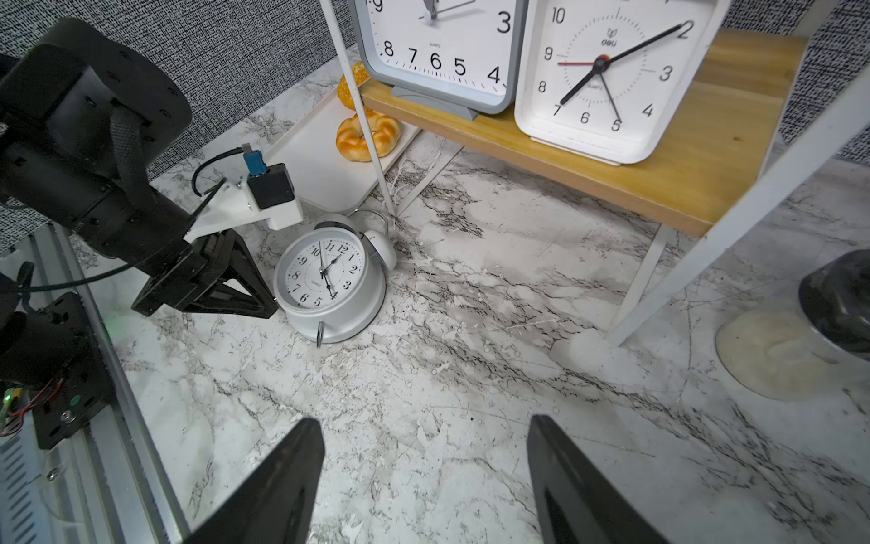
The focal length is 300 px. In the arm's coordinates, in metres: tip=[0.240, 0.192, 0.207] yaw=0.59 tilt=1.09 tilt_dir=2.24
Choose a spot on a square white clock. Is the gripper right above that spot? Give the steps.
Square white clock: at (611, 55)
Going straight down, the gripper lands at: (458, 476)
Offset right in the image: about 0.102 m
Offset up in the image: about 0.167 m
Image right, in the arm's axes = (cos(yaw), sin(yaw)) = (cos(0.59), sin(0.59)) = (0.831, 0.556)
Image up, in the arm's axes = (-sin(yaw), cos(yaw)) = (-0.556, 0.831)
Move = offset right * image right + offset up * image up = 0.102 * (0.831, 0.556) + 0.167 * (-0.556, 0.831) = (-0.008, 0.195) m
New position = tip + move = (0.240, 0.192) + (-0.008, 0.195) = (0.232, 0.387) m
Length of the move = sqrt((-0.008)^2 + 0.195^2) = 0.195 m
Lined up (within 0.02 m)? 0.195 >= 0.02, so no
